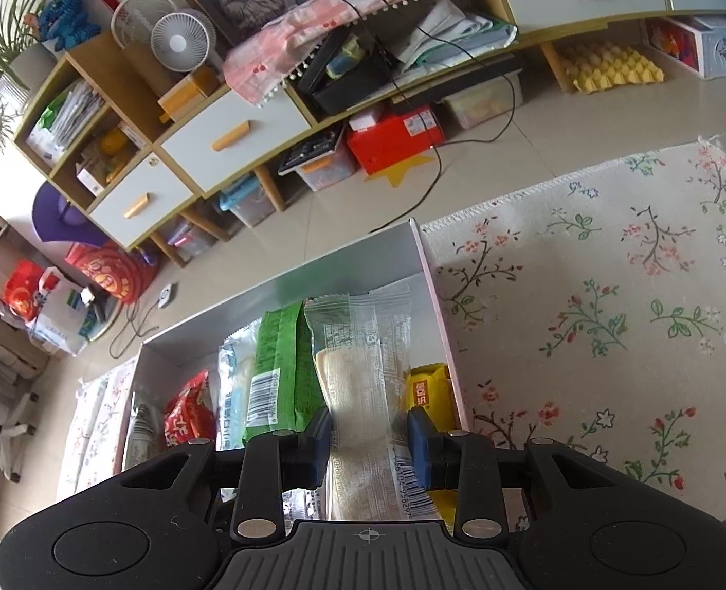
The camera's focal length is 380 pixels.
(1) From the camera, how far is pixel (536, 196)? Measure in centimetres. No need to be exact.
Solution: It's 24 centimeters away.
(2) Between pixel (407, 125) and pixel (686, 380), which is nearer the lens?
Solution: It looks like pixel (686, 380) is nearer.
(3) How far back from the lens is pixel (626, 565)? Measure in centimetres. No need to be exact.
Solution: About 4 centimeters.
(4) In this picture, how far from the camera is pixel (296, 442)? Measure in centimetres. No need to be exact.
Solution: Somewhere near 9 centimeters.
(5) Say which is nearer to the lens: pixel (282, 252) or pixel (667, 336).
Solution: It's pixel (667, 336).
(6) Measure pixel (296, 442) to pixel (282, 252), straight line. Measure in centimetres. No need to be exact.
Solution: Close to 92 centimeters.
